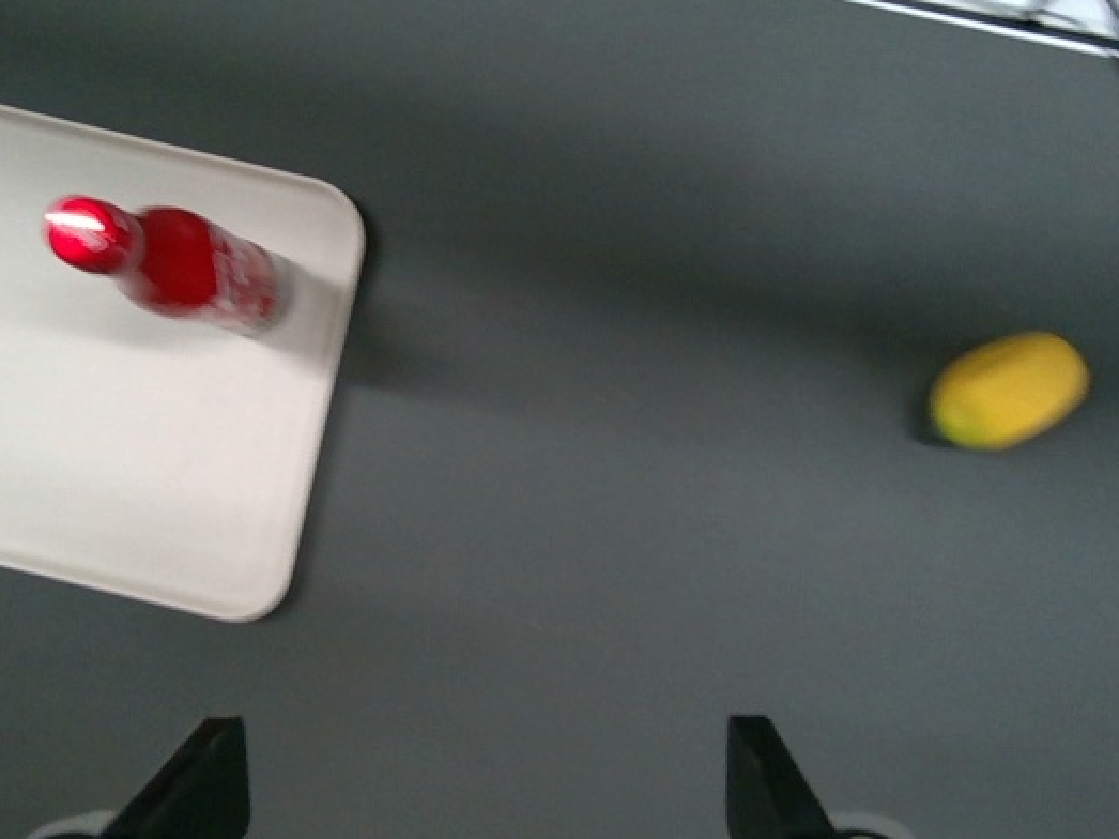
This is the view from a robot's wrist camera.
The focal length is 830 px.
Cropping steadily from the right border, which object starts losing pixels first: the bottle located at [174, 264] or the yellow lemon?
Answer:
The yellow lemon
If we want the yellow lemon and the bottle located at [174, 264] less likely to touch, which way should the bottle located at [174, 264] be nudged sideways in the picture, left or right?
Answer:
Left
